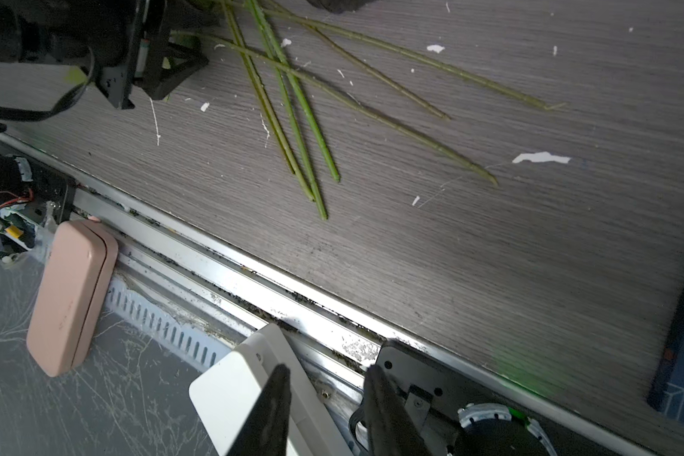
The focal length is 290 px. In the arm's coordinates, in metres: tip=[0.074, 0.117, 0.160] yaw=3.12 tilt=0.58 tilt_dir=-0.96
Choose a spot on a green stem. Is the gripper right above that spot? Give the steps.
Green stem: pixel (271, 44)
Spot straight below the gripper: (396, 275)
Gap right in the picture ≈ -0.119 m
Gap up in the picture ≈ 0.201 m
Picture right, in the arm's axes = (cos(yaw), sin(yaw)) = (cos(3.12), sin(3.12)) = (-1.000, 0.022)
Picture up, in the arm's axes = (-sin(yaw), cos(yaw)) = (-0.022, -1.000)
Move = gap right * picture right + gap up * picture up = -0.119 * (-1.000, 0.022) + 0.201 * (-0.022, -1.000) = (0.115, -0.204) m
New position = tip + move = (0.074, 0.117) + (0.115, -0.204) = (0.189, -0.087) m
Length of the move = sqrt(0.115^2 + (-0.204)^2) = 0.234 m
Lined up (within 0.02 m)? 0.234 >= 0.02, so no
